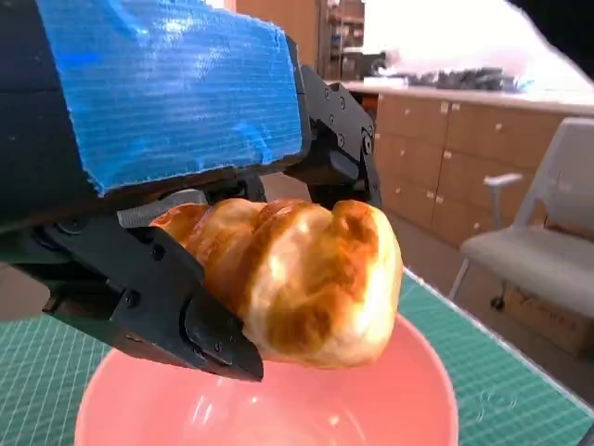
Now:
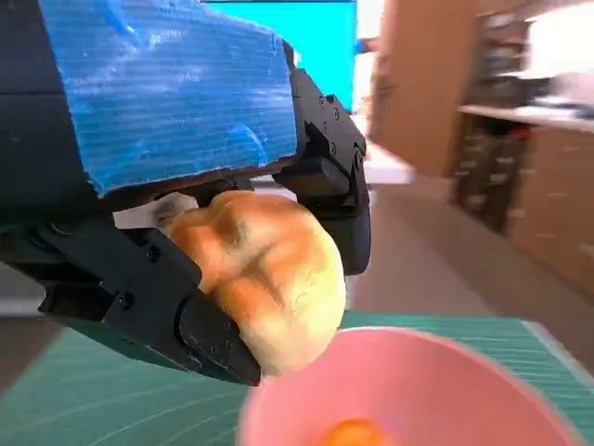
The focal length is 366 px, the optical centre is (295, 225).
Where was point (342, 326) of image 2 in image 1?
hidden
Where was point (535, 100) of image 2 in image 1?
[376, 73]
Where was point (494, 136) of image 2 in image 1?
hidden
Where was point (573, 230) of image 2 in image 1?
[420, 183]
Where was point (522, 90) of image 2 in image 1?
[364, 64]
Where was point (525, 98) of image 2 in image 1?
[368, 71]
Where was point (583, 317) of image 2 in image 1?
[436, 253]
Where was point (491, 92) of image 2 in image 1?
[339, 67]
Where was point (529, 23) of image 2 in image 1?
[364, 4]
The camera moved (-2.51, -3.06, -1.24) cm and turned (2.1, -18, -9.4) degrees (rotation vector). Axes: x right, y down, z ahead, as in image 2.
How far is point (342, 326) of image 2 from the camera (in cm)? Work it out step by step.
Same point in image 1: hidden, so can't triangulate
Estimated depth: about 44.8 cm
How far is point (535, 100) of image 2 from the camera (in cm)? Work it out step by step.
Same point in image 1: (376, 73)
Lens distortion: small
Without the rotation = (376, 73) rotated by (-2.1, 18, 9.4) degrees = (535, 95)
Parallax in y = 95 - 100 = -5 px, too small to triangulate
Estimated depth: about 273.3 cm
